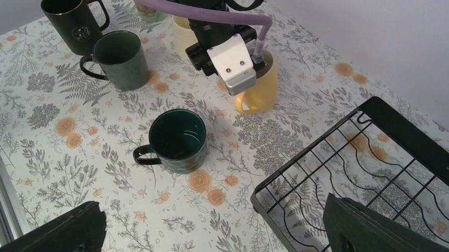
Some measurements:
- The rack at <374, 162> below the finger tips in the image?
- No.
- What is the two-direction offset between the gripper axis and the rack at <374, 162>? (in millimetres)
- Right 282 millimeters, down 171 millimeters.
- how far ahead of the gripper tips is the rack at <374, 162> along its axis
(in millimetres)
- 303 millimeters.
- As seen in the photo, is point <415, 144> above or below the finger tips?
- Above.
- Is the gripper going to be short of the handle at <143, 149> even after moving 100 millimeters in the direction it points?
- Yes.
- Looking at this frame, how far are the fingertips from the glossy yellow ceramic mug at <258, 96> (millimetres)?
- 338 millimeters.
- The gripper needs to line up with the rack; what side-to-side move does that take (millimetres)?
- Right 282 millimeters.
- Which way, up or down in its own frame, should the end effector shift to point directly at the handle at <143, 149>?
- Down.
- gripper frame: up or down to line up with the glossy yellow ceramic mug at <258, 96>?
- Down.
